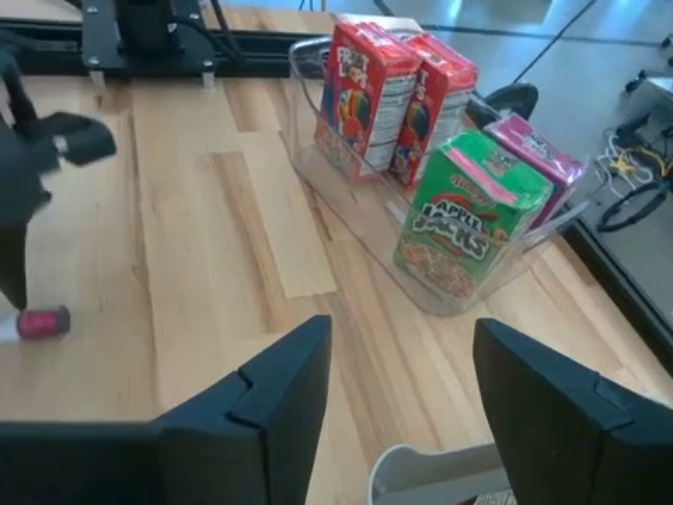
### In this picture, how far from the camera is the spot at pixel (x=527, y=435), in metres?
Roughly 0.076 metres from the viewpoint.

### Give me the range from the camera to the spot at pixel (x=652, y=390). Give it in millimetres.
349 millimetres, roughly.

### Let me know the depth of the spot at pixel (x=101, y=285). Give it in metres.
Maybe 0.331 metres.

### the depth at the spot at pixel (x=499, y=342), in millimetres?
87 millimetres from the camera.

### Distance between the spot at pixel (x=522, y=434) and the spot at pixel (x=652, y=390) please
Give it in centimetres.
Looks like 36.0 centimetres.

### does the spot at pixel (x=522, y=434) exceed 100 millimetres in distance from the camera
no

